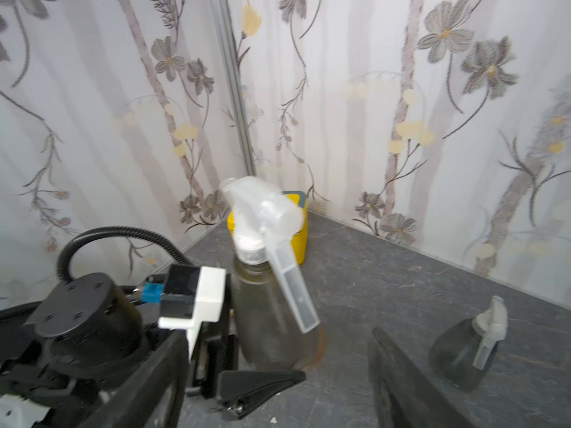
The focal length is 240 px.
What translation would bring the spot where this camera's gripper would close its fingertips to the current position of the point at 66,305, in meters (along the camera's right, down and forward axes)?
(-0.179, 0.022, 0.098)

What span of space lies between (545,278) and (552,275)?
0.013 meters

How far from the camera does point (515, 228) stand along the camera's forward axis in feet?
1.871

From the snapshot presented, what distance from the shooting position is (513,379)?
474 mm

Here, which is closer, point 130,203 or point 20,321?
point 20,321

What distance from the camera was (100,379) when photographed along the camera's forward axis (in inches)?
8.56

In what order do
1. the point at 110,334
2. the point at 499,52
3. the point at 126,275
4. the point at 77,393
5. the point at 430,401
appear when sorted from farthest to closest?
1. the point at 126,275
2. the point at 499,52
3. the point at 77,393
4. the point at 110,334
5. the point at 430,401

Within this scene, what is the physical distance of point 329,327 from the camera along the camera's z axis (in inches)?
22.68

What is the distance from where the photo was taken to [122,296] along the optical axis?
217mm

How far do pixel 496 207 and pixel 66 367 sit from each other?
77.4cm

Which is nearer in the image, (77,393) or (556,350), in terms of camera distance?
(77,393)

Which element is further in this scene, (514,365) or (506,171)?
(506,171)

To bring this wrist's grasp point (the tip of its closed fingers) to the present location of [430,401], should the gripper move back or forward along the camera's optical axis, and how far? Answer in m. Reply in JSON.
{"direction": "back", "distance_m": 0.031}

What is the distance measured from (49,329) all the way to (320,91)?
708mm

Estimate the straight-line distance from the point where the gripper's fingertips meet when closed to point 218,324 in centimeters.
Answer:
13.0

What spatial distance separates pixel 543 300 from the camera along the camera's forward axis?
0.582 metres

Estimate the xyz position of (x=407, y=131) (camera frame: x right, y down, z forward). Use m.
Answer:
(0.299, -0.191, 0.609)

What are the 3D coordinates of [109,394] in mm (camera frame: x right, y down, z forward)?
(-173, 165, 232)

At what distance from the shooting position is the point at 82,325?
183 millimetres

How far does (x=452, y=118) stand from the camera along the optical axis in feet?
1.786

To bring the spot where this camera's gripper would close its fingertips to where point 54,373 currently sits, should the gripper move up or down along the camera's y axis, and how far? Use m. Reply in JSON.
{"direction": "down", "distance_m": 0.090}

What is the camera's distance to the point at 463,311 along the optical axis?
57.7 cm

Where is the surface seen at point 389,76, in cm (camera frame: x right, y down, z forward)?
(24.4, -30.2, 57.4)

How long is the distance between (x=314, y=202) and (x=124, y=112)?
63.8cm

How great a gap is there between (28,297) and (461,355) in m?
0.935

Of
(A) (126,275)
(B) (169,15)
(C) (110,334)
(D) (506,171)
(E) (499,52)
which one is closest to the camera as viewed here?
(C) (110,334)

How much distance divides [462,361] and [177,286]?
49.8cm
